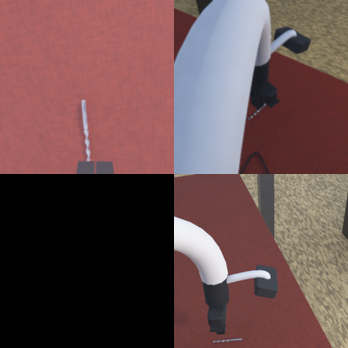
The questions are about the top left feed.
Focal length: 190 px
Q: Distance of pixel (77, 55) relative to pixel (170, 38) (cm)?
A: 8.3 cm
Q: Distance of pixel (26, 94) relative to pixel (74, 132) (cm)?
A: 5.8 cm
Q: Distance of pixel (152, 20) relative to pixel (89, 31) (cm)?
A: 5.4 cm
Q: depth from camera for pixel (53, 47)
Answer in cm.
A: 16.9 cm
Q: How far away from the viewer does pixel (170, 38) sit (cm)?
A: 16.3 cm
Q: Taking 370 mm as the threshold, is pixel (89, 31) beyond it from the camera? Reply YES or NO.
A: NO
